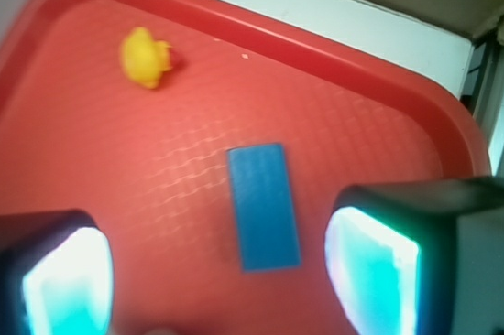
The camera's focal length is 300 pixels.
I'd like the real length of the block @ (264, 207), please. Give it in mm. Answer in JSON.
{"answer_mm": 62}
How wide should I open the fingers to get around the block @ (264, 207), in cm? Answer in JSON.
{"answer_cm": 3.0}
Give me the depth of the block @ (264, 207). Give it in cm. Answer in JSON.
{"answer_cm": 15.2}
